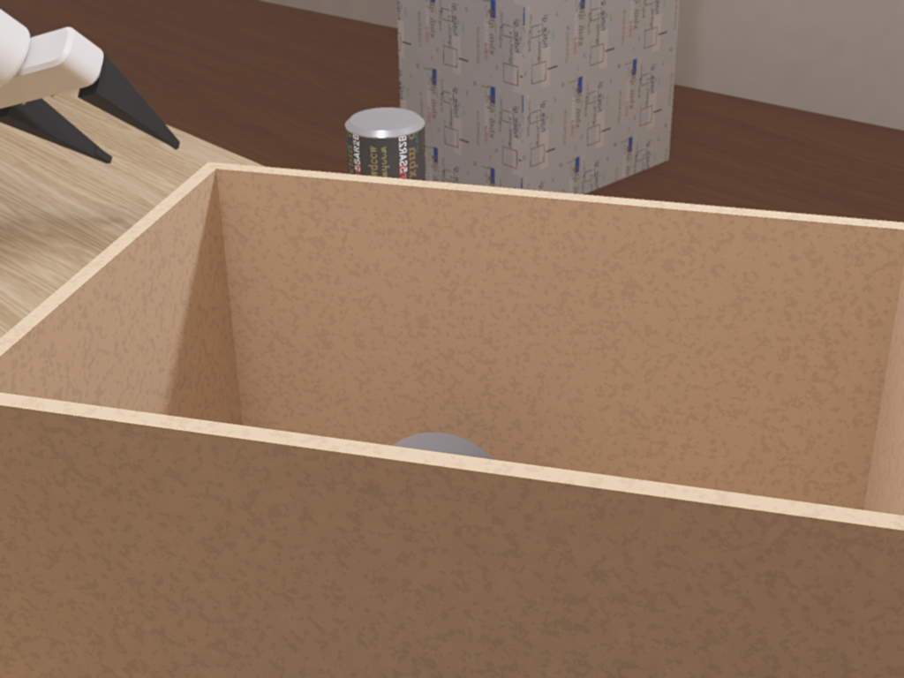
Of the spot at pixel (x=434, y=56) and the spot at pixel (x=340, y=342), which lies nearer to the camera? It looks like the spot at pixel (x=340, y=342) is nearer.
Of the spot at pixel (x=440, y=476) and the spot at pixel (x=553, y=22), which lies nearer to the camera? It looks like the spot at pixel (x=440, y=476) is nearer.
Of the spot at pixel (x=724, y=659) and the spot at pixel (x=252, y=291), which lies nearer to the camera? It looks like the spot at pixel (x=724, y=659) is nearer.
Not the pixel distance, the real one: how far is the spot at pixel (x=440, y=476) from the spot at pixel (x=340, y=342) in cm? 30 cm
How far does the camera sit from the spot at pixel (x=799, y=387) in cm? About 70 cm.
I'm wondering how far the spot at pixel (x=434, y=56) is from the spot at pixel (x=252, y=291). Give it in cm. About 226 cm, straight-line.
